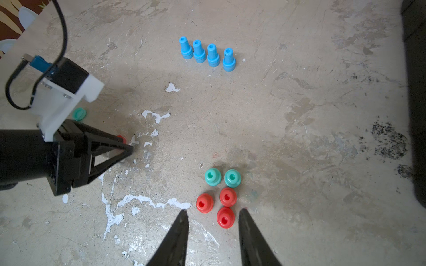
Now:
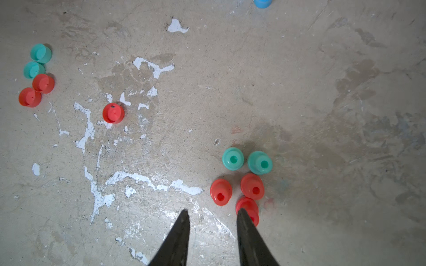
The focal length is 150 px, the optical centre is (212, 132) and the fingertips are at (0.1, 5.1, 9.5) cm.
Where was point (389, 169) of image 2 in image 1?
[334, 175]
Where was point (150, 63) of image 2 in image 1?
[154, 113]
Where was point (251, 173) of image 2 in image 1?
[227, 187]
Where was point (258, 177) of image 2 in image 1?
[232, 189]
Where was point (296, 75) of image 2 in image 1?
[256, 112]
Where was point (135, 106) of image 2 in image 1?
[142, 144]
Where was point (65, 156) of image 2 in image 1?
[88, 186]
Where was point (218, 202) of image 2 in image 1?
[204, 214]
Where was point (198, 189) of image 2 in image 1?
[188, 204]
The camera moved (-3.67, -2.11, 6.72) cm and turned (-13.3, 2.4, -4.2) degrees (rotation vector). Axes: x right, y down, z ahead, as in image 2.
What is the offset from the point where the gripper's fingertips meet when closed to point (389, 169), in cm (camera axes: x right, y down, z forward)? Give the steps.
Match in image 1: (334, 175)
Lens distortion: small
Corrected for the turn = (334, 175) rotated by (13.3, -2.4, 4.2) degrees = (317, 146)
Disparity in x = 317 - 389 = -72 px
Pixels from centre = 317 - 212 = 105 px
Depth = (focal length · move right - pixels from centre · move ahead) / disparity = (150 · (-3.67) - 105 · 6.72) / (-72) = (-550.5 - 705.6) / (-72) = -1256.1 / (-72) = 17.4 cm
Right of the camera ≈ 20.7 cm
Down from the camera ≈ 4.0 cm
From the fingertips = (right, down, depth) - fingertips = (20.7, 4.0, 17.4) - (0.1, 5.1, 9.5) = (20.6, -1.1, 7.9) cm
Would the fingertips close on that exact spot? no
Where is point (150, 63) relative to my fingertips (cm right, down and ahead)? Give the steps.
Match in image 1: (154, 113)
Lens distortion: small
Corrected for the turn = (154, 113) rotated by (13.3, -2.4, 4.2) degrees = (146, 70)
Disparity in y = 70 - 63 = 7 px, too small to triangulate
Depth by eye ≈ 21.6 cm
Right of the camera ≈ -8.8 cm
Down from the camera ≈ -9.3 cm
From the fingertips = (right, down, depth) - fingertips = (-8.8, -9.3, 21.6) - (0.1, 5.1, 9.5) = (-8.9, -14.4, 12.1) cm
Would the fingertips close on that exact spot? no
